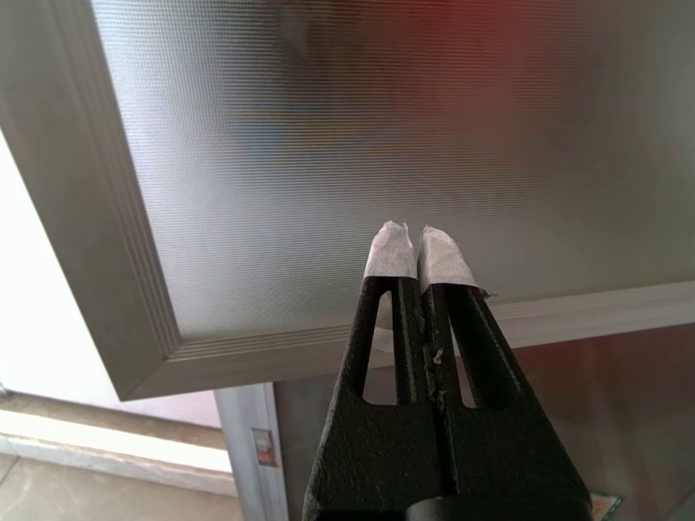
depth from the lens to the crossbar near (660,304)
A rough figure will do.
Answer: About 27 centimeters.
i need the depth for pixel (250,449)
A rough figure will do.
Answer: About 69 centimeters.
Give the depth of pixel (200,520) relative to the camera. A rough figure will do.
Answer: About 116 centimeters.
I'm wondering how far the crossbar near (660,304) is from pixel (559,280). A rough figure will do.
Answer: About 6 centimeters.
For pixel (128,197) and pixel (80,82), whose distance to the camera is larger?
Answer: Pixel (128,197).
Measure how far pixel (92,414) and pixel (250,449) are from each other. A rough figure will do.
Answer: About 61 centimeters.
